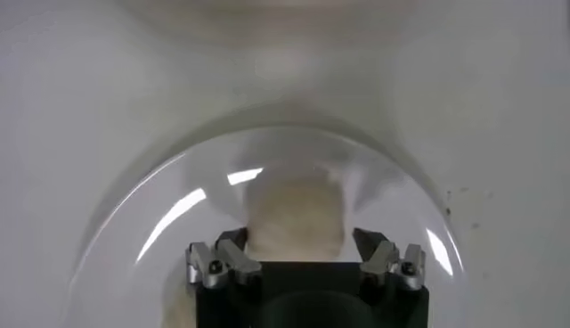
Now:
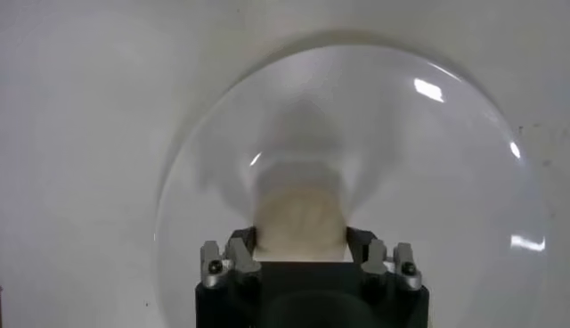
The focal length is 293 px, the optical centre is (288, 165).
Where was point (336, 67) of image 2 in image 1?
[252, 152]
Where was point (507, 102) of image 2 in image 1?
[432, 170]
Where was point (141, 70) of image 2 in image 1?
[51, 159]
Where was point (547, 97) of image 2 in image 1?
[469, 163]
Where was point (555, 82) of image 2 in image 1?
[475, 148]
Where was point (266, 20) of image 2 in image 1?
[184, 101]
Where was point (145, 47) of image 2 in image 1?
[56, 135]
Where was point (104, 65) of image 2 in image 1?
[9, 156]
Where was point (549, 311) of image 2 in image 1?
out of view
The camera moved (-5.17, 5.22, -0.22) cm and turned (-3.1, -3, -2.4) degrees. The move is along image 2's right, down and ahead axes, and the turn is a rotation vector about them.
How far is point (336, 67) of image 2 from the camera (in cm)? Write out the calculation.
Match in image 1: (252, 152)
Lens distortion: small
Without the rotation = (252, 152) rotated by (3.1, 3, 2.4) degrees = (268, 135)
Parallax in x = 268 - 336 = -68 px
Pixels from centre = 268 - 288 = -20 px
Depth = (focal length × move right - pixels from centre × move ahead) / parallax = (293 × (-5.17) - (-20) × (-0.22)) / (-68) = (-1514.81 - 4.4) / (-68) = -1519.21 / (-68) = 22.3 cm
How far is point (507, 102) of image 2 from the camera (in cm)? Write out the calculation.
Match in image 1: (432, 170)
Lens distortion: small
Without the rotation = (432, 170) rotated by (3.1, 3, 2.4) degrees = (452, 161)
Parallax in y = 161 - 102 = 59 px
Pixels from centre = 161 - 165 = -4 px
Depth = (focal length × move down - pixels from centre × move ahead) / parallax = (293 × 5.22 - (-4) × (-0.22)) / 59 = (1529.46 - 0.88) / 59 = 1528.58 / 59 = 25.9 cm
